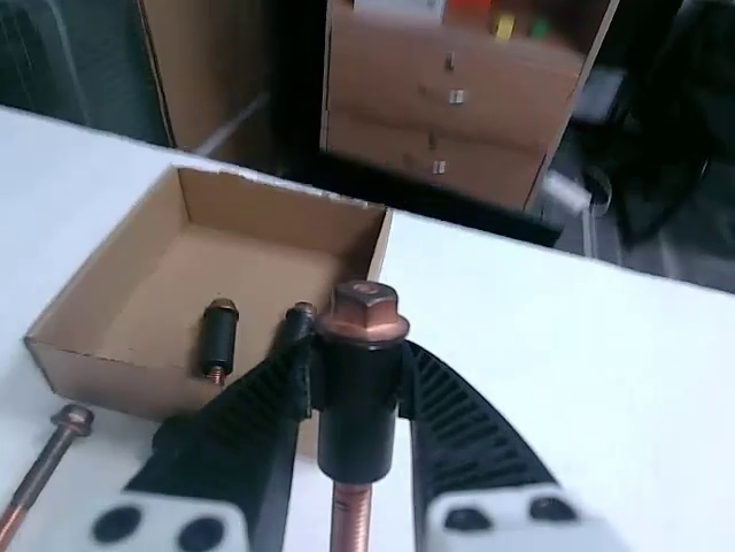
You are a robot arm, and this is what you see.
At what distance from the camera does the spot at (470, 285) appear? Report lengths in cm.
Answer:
approx. 36.8 centimetres
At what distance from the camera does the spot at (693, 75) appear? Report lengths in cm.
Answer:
approx. 148.2 centimetres
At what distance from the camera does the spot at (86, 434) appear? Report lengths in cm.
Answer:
approx. 25.5 centimetres
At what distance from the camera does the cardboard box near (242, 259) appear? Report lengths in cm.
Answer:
approx. 35.7 centimetres
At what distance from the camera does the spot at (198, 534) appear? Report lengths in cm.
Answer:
approx. 7.1 centimetres
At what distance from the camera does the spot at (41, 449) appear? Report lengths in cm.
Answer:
approx. 25.4 centimetres
